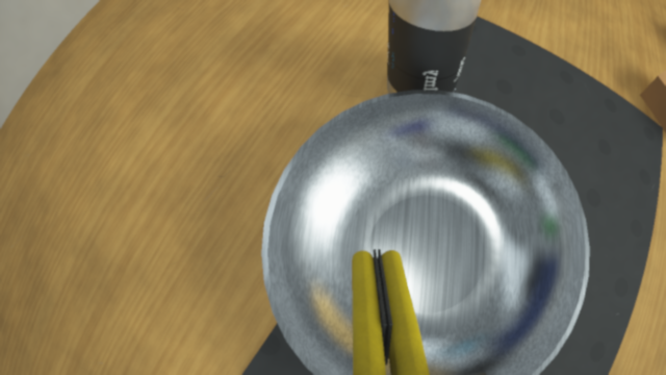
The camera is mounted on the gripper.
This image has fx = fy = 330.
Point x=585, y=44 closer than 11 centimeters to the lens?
no

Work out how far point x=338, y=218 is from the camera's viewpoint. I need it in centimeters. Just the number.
19.8

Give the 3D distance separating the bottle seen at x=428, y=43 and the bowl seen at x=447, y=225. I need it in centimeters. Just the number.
10.7

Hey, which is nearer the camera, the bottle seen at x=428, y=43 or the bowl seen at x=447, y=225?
bottle

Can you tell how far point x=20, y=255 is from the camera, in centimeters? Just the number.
23.1

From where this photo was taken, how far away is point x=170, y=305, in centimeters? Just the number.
20.1

